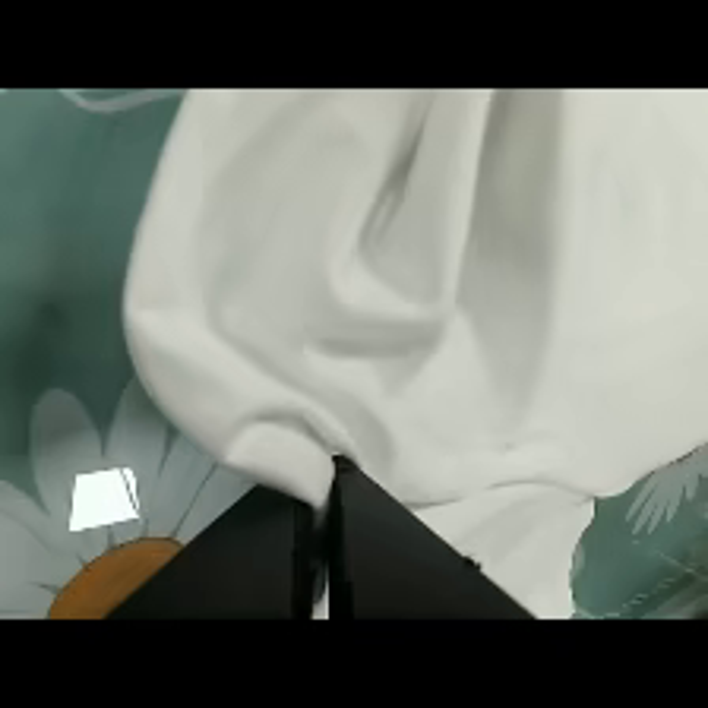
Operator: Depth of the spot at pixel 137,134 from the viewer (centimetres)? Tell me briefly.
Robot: Estimated at 14.0 centimeters.
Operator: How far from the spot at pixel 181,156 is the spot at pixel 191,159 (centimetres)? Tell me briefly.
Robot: Estimated: 0.2 centimeters.
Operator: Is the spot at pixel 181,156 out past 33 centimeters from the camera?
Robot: No.
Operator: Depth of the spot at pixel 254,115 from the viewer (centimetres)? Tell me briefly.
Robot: Its depth is about 14.9 centimeters.
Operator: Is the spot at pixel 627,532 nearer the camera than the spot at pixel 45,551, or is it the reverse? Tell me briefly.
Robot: Closer: the spot at pixel 45,551
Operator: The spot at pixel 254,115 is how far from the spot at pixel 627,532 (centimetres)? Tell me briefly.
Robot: Around 31.2 centimeters, point to point.
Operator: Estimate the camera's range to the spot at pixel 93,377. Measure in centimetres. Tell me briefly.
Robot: The depth is 15.3 centimeters.
